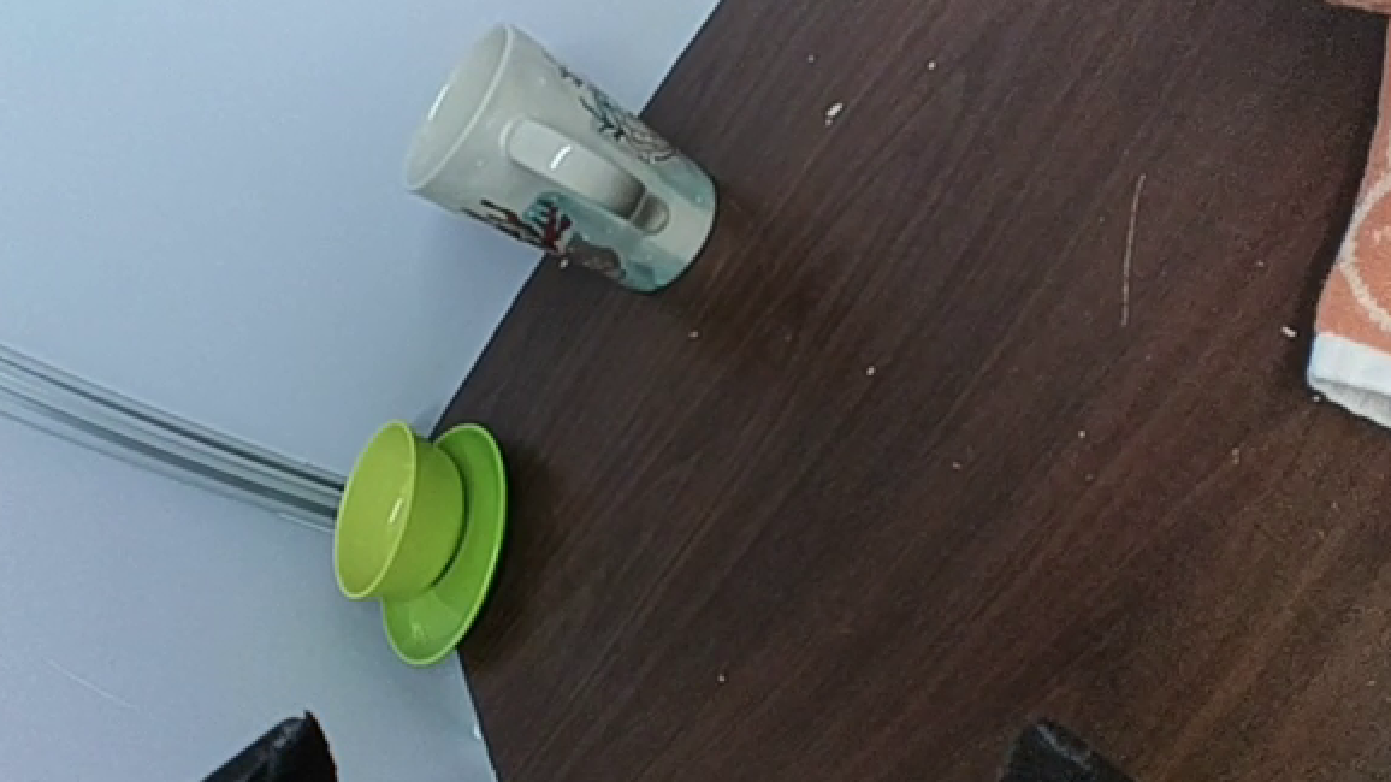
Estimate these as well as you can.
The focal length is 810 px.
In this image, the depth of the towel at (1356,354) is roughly 15.1 centimetres.
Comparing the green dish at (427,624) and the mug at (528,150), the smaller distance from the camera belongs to the mug.
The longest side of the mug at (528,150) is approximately 15.7 centimetres.
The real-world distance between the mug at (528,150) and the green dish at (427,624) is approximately 29.2 centimetres.
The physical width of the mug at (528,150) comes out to 7.7 centimetres.
